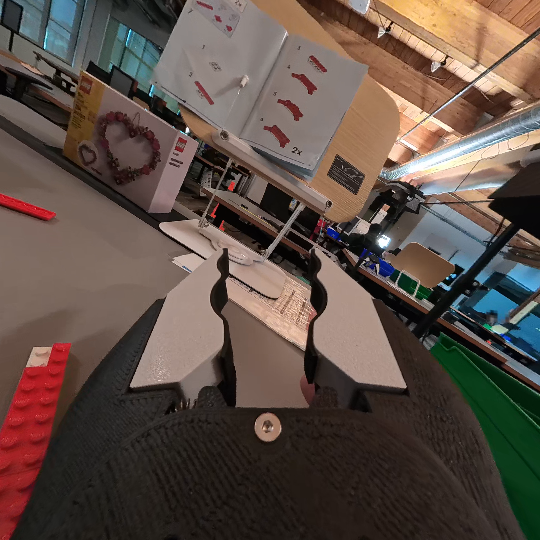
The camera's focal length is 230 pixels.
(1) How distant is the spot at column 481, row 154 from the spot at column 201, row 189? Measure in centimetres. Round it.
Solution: Somewhere around 410 centimetres.
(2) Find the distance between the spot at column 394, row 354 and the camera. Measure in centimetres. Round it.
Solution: The spot at column 394, row 354 sits about 7 centimetres away.
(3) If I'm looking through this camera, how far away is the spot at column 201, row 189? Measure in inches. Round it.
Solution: 64 inches.
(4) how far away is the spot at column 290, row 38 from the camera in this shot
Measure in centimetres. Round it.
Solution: I'd say 32 centimetres.
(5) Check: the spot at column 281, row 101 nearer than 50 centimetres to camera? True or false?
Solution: true
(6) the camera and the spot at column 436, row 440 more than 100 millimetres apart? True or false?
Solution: false
